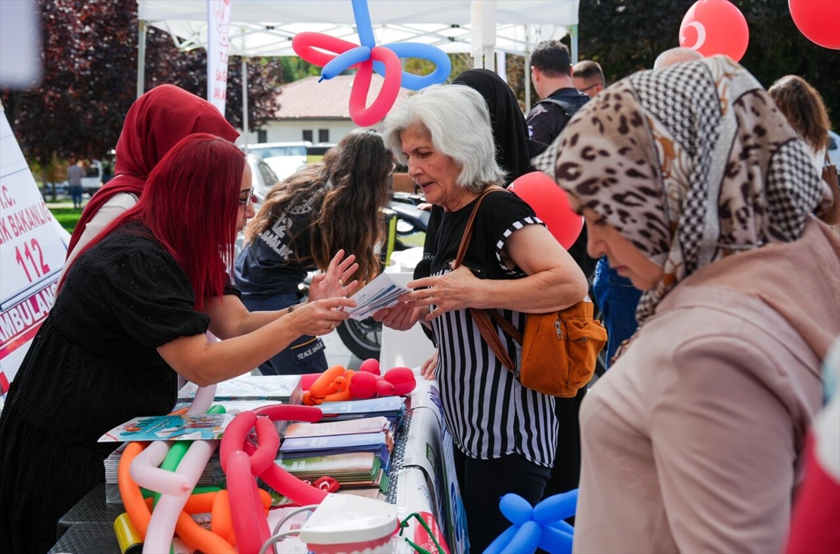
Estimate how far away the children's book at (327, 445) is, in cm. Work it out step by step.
Edge pixels: (281, 445), (386, 443)
True size ~ 26.3 cm
Apparent size = sqrt((386 - 281)**2 + (445 - 443)**2) = 105 px
Focal length ~ 770 px
Depth = focal length * true size / apparent size = 770 * 26.3 / 105 = 192.9 cm
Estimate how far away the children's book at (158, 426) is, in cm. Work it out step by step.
Edge pixels: (98, 441), (234, 415)
True size ~ 32.9 cm
Apparent size = sqrt((234 - 98)**2 + (441 - 415)**2) = 138 px
Depth = focal length * true size / apparent size = 770 * 32.9 / 138 = 183.6 cm
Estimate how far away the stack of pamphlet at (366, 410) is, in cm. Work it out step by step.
Edge pixels: (316, 405), (404, 412)
True size ~ 25.6 cm
Apparent size = sqrt((404 - 316)**2 + (412 - 405)**2) = 88 px
Depth = focal length * true size / apparent size = 770 * 25.6 / 88 = 224.0 cm
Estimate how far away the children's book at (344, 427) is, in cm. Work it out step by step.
Edge pixels: (286, 430), (390, 423)
True size ~ 27.8 cm
Apparent size = sqrt((390 - 286)**2 + (430 - 423)**2) = 104 px
Depth = focal length * true size / apparent size = 770 * 27.8 / 104 = 205.8 cm
